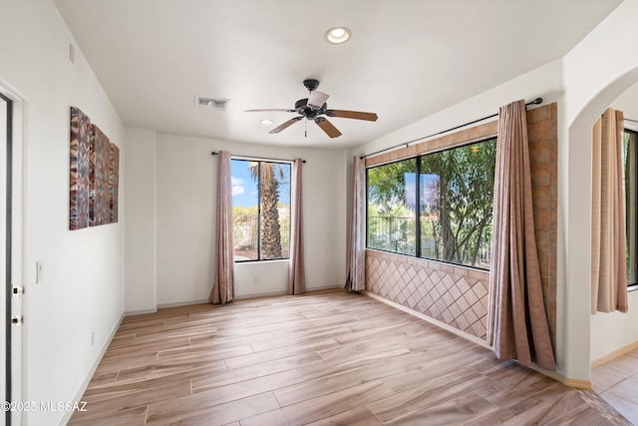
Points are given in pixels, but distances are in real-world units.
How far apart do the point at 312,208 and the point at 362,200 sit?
0.98m

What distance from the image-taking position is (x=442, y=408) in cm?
215

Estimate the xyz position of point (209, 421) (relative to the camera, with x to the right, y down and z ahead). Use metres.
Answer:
(-0.75, 1.42, 2.01)

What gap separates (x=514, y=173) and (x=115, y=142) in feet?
14.1

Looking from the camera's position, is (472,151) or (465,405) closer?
(465,405)

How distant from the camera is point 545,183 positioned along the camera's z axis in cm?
254

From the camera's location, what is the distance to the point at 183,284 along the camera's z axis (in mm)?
4605

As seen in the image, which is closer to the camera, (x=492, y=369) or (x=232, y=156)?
(x=492, y=369)

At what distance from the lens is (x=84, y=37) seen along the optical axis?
6.66ft

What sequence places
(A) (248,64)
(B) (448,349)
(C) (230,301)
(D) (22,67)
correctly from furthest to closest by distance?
(C) (230,301)
(B) (448,349)
(A) (248,64)
(D) (22,67)

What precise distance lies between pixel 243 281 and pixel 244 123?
261 cm

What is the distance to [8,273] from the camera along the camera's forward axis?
138 cm

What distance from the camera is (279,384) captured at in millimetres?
2455

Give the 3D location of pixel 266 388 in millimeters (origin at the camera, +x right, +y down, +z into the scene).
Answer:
(-427, 1431, 2398)

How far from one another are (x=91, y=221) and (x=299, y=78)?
2.14m

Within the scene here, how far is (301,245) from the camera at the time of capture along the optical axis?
534cm

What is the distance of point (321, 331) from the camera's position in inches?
140

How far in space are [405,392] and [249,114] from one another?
3282mm

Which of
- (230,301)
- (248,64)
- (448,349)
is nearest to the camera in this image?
(248,64)

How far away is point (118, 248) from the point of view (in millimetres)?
3709

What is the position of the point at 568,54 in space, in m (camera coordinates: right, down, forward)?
(1.98, -1.26, 2.33)

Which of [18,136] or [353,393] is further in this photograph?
[353,393]

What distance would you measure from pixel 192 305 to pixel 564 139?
4984 mm
